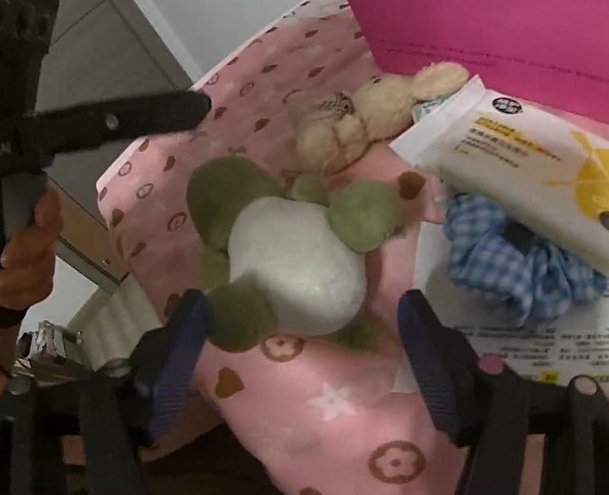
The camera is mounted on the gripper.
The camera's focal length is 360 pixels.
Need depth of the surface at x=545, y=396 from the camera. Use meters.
I'd say 0.068 m.
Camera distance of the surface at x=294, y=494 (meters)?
About 0.131 m.
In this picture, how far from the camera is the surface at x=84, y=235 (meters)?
Roughly 1.358 m.
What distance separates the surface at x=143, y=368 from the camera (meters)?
0.076 m or so.
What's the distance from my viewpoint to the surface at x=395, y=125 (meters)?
Roughly 0.199 m.
